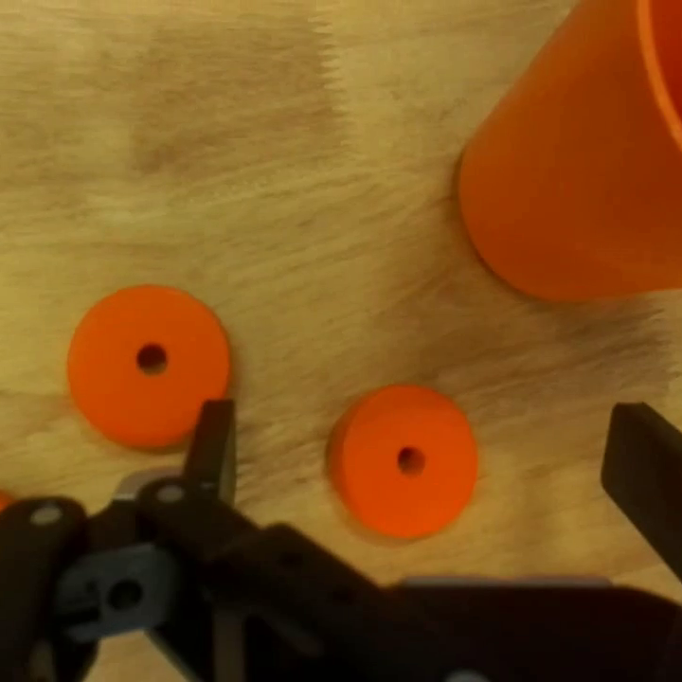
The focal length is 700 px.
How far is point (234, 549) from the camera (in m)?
0.093
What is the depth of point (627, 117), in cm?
11.5
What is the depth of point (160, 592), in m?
0.116
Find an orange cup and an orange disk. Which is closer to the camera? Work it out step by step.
Orange cup: pixel (676, 167), depth ≈ 11.1 cm
Orange disk: pixel (150, 361), depth ≈ 16.1 cm
Depths: 11.1 < 16.1
Closer to the camera: orange cup
